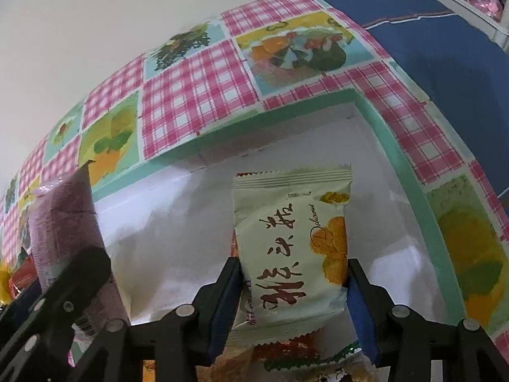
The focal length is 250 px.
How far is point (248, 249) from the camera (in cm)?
11.5
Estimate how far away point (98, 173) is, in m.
0.21
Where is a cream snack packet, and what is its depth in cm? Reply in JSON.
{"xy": [295, 237], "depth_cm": 11.2}
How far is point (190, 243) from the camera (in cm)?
16.7
